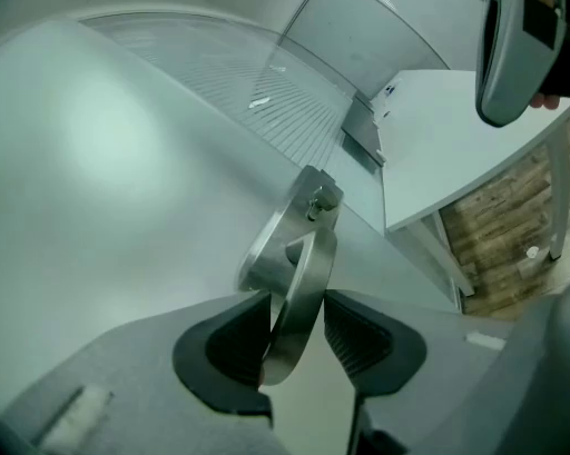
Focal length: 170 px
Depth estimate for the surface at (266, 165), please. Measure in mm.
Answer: 322
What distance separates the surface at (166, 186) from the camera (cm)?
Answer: 21.3
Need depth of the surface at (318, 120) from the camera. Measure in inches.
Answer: 21.8
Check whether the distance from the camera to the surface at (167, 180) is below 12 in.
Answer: yes
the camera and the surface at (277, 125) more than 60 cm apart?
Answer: no
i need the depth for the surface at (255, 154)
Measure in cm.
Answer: 31.9
